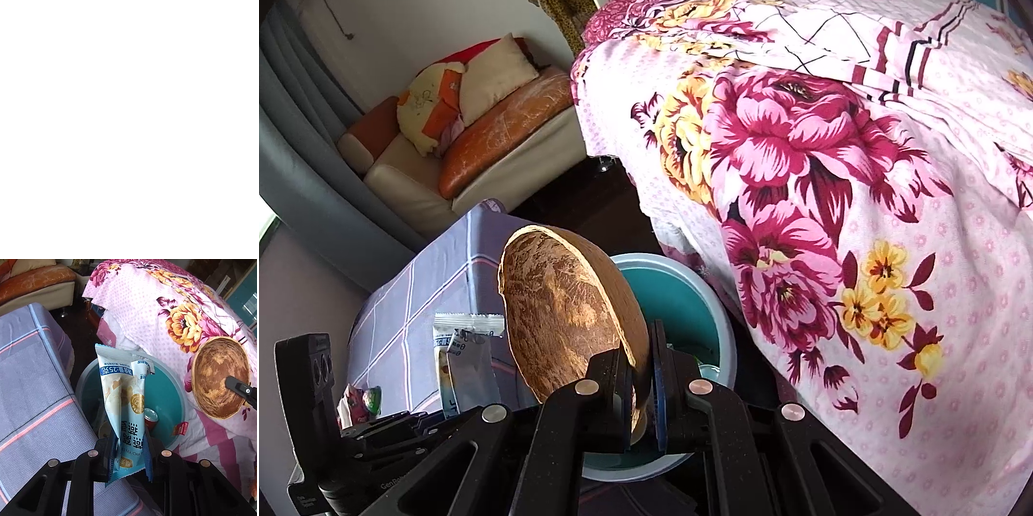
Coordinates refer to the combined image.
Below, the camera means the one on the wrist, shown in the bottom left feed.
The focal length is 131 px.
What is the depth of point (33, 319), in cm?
17.7
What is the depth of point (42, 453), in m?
0.11
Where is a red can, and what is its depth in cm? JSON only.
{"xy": [151, 417], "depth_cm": 36.6}
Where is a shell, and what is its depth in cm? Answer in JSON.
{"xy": [221, 378], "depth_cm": 15.3}
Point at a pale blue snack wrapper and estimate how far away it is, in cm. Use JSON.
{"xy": [123, 399], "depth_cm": 10.7}
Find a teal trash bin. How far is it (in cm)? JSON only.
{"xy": [165, 395], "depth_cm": 33.1}
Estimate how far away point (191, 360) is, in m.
0.27
